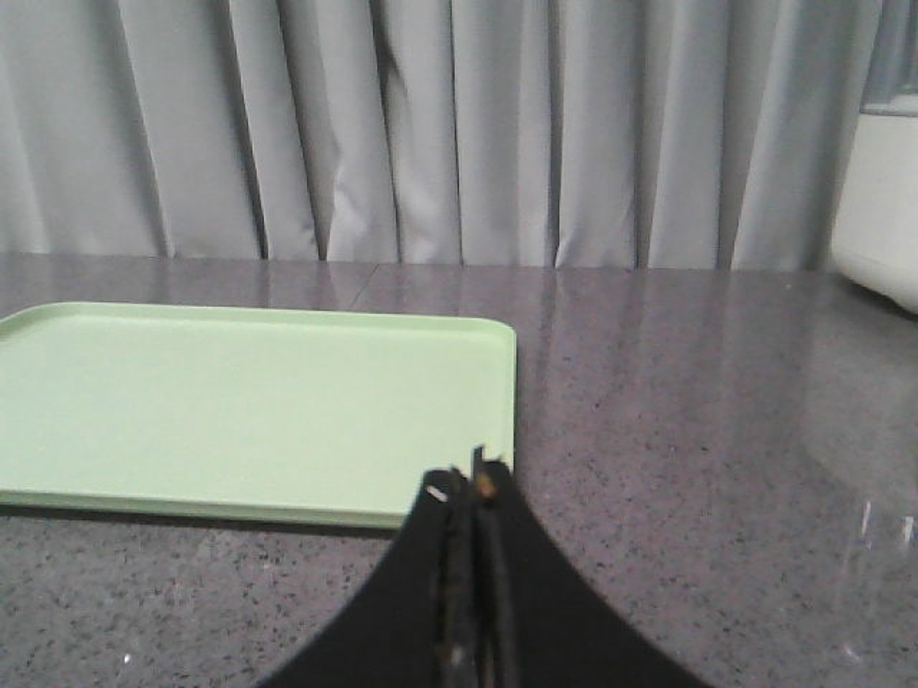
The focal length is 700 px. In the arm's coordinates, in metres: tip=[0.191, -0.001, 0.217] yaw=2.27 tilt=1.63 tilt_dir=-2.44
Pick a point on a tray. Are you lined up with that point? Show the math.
Tray: pixel (307, 416)
Going straight down, the gripper lands: below the picture
Offset right in the picture ≈ -0.093 m
Offset up in the picture ≈ 0.267 m
Picture right, in the arm's axes = (cos(yaw), sin(yaw)) = (cos(2.27), sin(2.27)) = (-0.644, 0.765)
Picture up, in the arm's axes = (-sin(yaw), cos(yaw)) = (-0.765, -0.644)
Move = offset right × picture right + offset up × picture up = -0.093 × (-0.644, 0.765) + 0.267 × (-0.765, -0.644) = (-0.144, -0.243) m
New position = tip + move = (0.191, -0.001) + (-0.144, -0.243) = (0.047, -0.244) m
Length of the move = √((-0.144)² + (-0.243)²) = 0.282 m
Lined up (within 0.02 m)? 0.282 ≥ 0.02, so no
